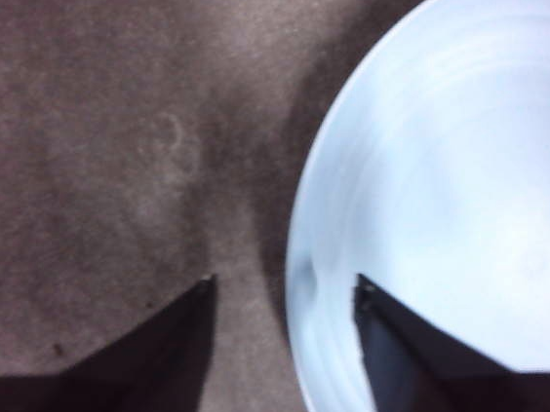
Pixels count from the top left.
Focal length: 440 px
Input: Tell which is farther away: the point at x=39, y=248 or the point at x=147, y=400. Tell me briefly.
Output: The point at x=39, y=248, I'd say.
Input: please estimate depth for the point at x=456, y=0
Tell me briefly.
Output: About 13.5 centimeters.
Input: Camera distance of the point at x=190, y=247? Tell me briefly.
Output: It's 14.5 centimeters away.
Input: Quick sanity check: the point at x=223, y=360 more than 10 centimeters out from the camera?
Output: Yes
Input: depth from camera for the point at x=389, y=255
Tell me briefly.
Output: 15.2 centimeters from the camera.
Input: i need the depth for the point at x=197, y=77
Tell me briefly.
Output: 14.3 centimeters.
